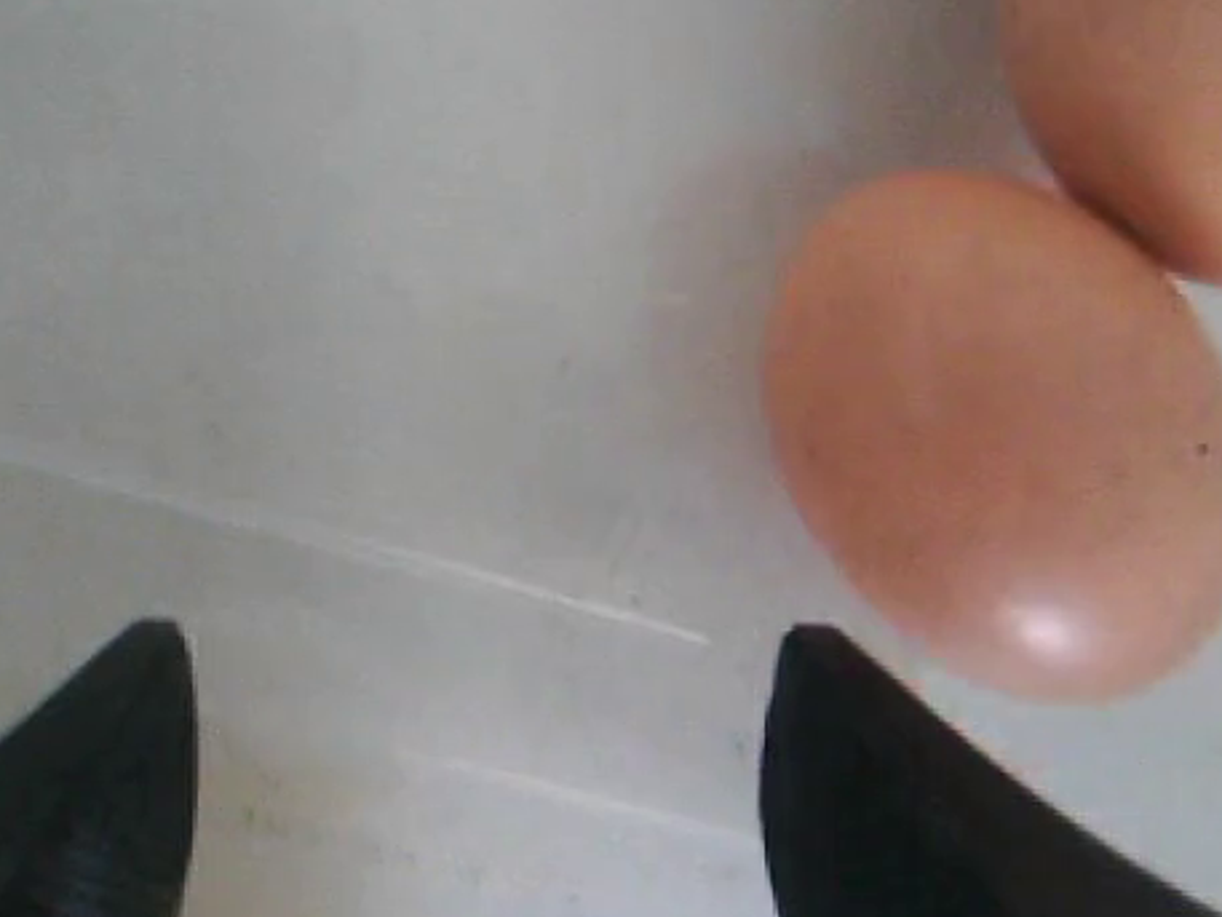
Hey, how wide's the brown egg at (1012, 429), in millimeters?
The estimated width of the brown egg at (1012, 429) is 51mm.

